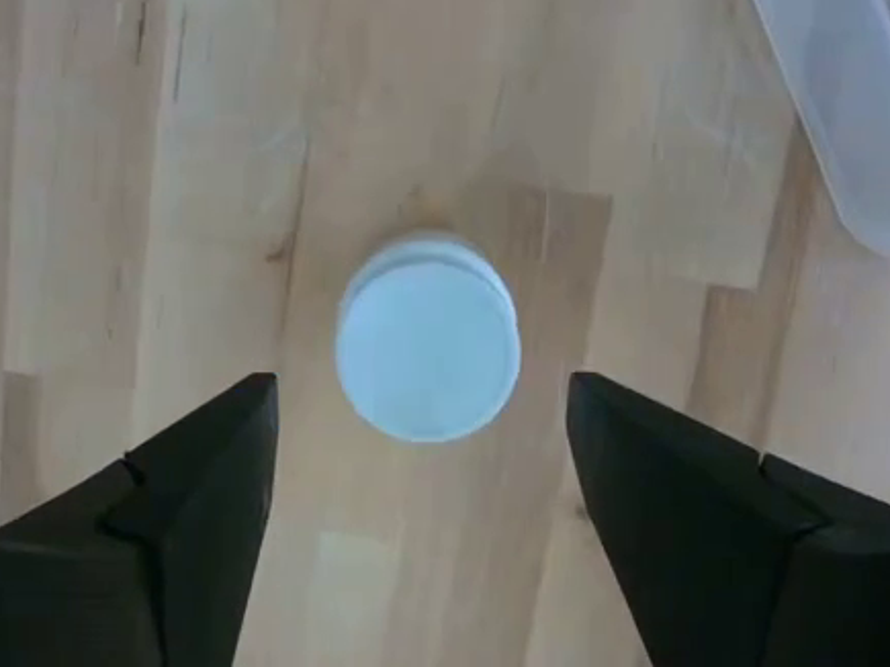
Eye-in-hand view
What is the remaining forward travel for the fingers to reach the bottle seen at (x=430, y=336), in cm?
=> It's 2.1 centimetres.
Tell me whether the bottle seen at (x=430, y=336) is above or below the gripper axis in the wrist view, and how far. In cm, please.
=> I'd say 0.4 centimetres up.
